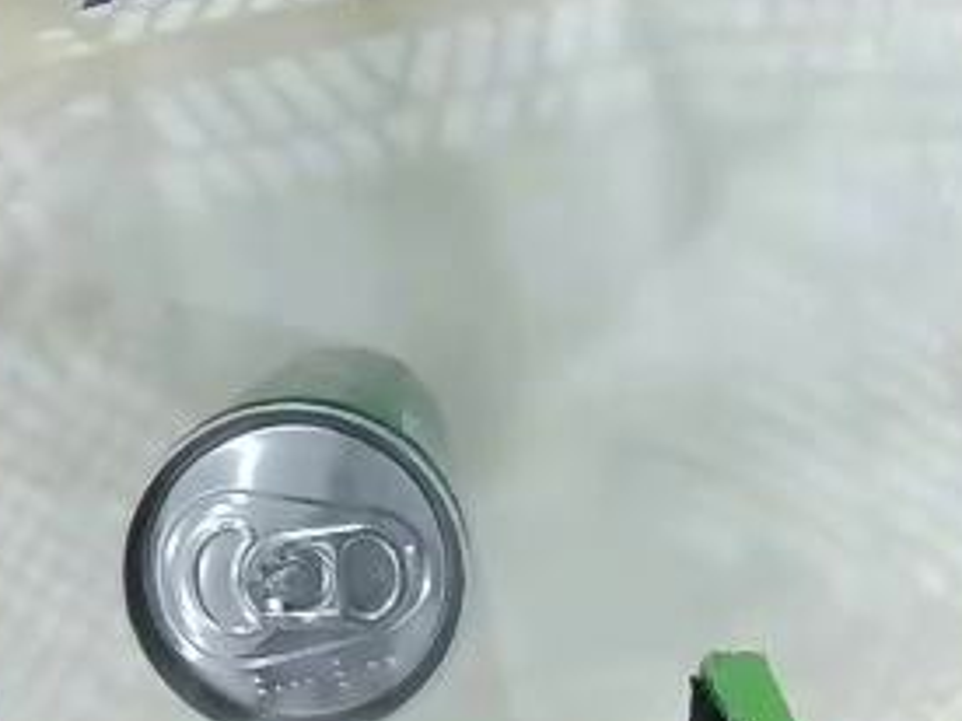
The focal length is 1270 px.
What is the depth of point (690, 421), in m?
0.311
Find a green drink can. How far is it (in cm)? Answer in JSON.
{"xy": [295, 533], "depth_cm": 18.4}
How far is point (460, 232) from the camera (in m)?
0.310
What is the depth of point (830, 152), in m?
0.305
